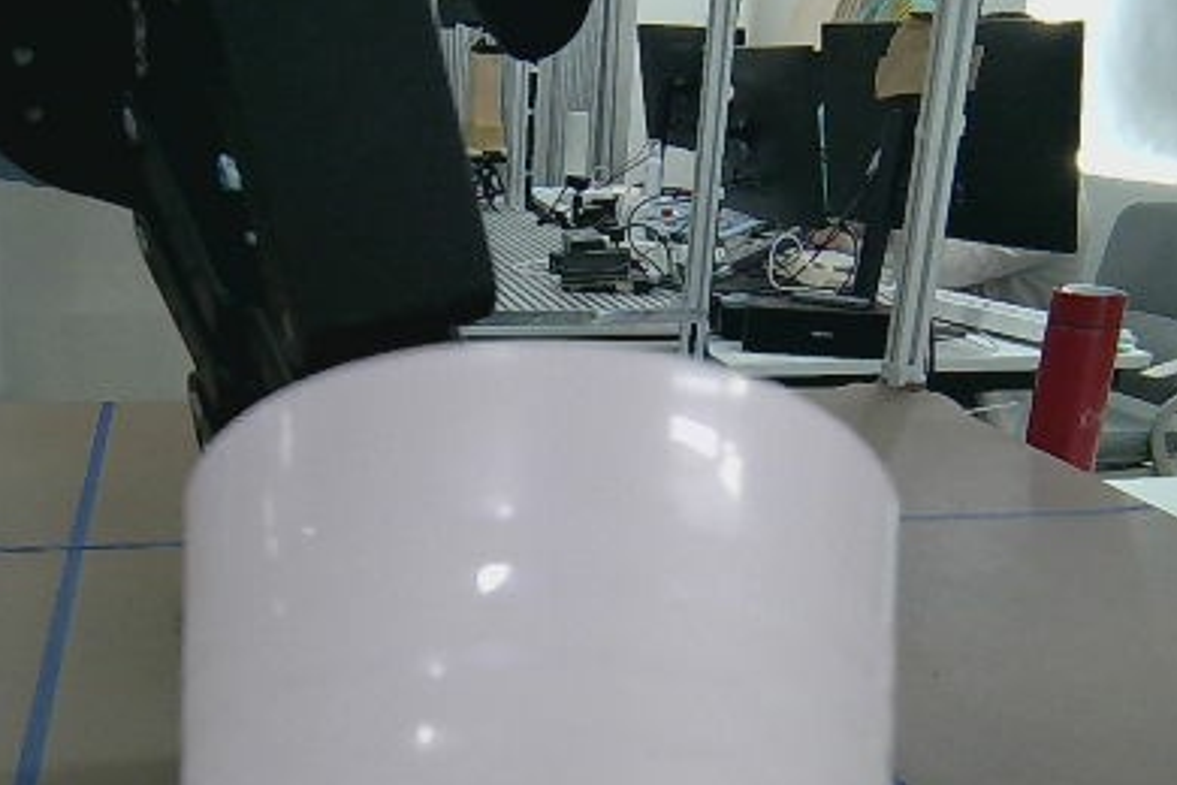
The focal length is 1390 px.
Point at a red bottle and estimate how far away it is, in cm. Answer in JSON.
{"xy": [1066, 372], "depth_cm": 127.5}
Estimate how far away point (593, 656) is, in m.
0.13
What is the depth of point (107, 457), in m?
1.12
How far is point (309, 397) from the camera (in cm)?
14.6
